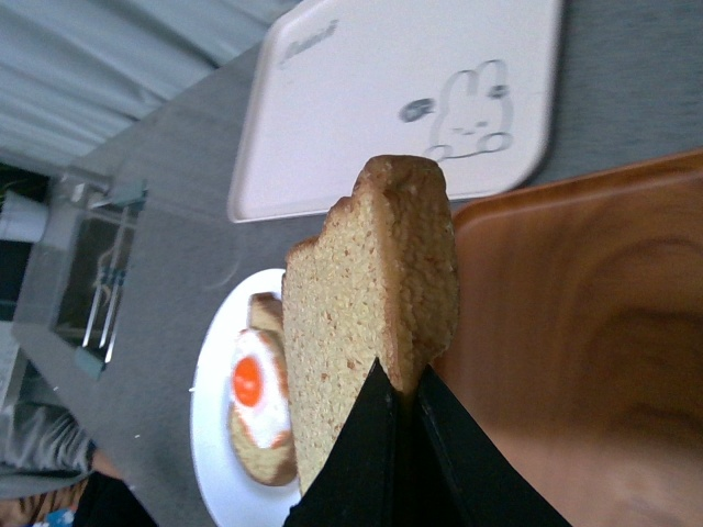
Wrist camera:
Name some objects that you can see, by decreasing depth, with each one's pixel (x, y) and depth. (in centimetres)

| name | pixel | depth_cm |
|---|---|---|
| white curtain | [75, 75] | 77.5 |
| white plate | [232, 497] | 37.6 |
| fried egg | [258, 378] | 35.1 |
| white bunny tray | [466, 86] | 30.8 |
| brown wooden tray | [577, 347] | 22.3 |

